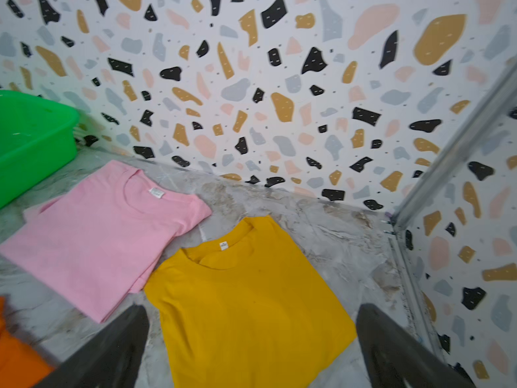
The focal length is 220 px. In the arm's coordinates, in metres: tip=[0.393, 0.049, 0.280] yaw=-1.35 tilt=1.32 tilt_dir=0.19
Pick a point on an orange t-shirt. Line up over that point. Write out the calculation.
Orange t-shirt: at (7, 369)
Going straight down, the gripper lands: below the picture
Offset right in the picture: about -0.264 m
Offset up in the picture: about 0.025 m
Picture right, in the arm's axes = (cos(yaw), sin(yaw)) = (cos(-1.35), sin(-1.35)) = (0.219, -0.976)
Picture up, in the arm's axes = (-sin(yaw), cos(yaw)) = (0.976, 0.219)
Move = offset right * picture right + offset up * picture up = -0.264 * (0.219, -0.976) + 0.025 * (0.976, 0.219) = (-0.033, 0.263) m
New position = tip + move = (0.393, 0.049) + (-0.033, 0.263) = (0.360, 0.312) m
Distance to move = sqrt((-0.033)^2 + 0.263^2) = 0.265 m
Lined up already (within 0.02 m)? 0.265 >= 0.02, so no
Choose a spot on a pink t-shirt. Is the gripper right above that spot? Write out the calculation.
Pink t-shirt: at (90, 243)
Going straight down, the gripper lands: below the picture
Offset right in the picture: about -0.256 m
Offset up in the picture: about 0.189 m
Picture right, in the arm's axes = (cos(yaw), sin(yaw)) = (cos(-1.35), sin(-1.35)) = (0.219, -0.976)
Picture up, in the arm's axes = (-sin(yaw), cos(yaw)) = (0.976, 0.219)
Move = offset right * picture right + offset up * picture up = -0.256 * (0.219, -0.976) + 0.189 * (0.976, 0.219) = (0.128, 0.291) m
New position = tip + move = (0.393, 0.049) + (0.128, 0.291) = (0.521, 0.340) m
Distance to move = sqrt(0.128^2 + 0.291^2) = 0.318 m
Lined up (within 0.02 m)? 0.318 >= 0.02, so no
